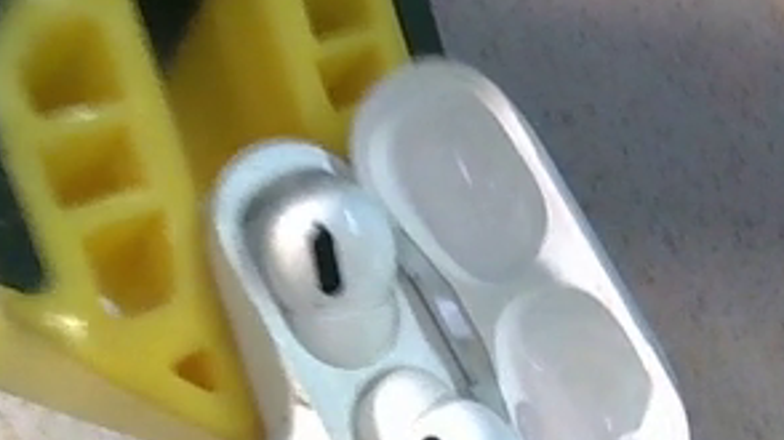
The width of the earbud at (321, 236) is 1.5 cm.
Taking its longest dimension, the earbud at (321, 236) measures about 2.3 cm.
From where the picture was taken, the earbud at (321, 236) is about 11.6 cm away.
